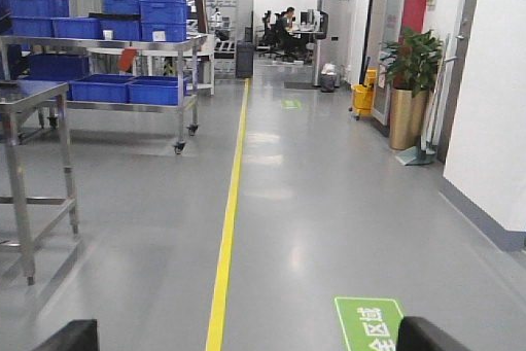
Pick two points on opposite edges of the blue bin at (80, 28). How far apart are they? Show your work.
Physical span ≈ 36.5 cm
Edges: (54, 28), (100, 28)
Apparent span = 100 − 54 = 46 px
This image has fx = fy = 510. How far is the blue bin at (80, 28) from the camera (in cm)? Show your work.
Depth = focal length × physical span / apparent span = 510 × 36.5 / 46 = 404.7 cm
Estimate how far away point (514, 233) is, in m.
2.700
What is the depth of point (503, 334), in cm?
199.0
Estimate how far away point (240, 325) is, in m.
1.964
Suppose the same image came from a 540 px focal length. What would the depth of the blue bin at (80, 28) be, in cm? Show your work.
Depth = focal length × physical span / apparent span = 540 × 36.5 / 46 = 428.5 cm
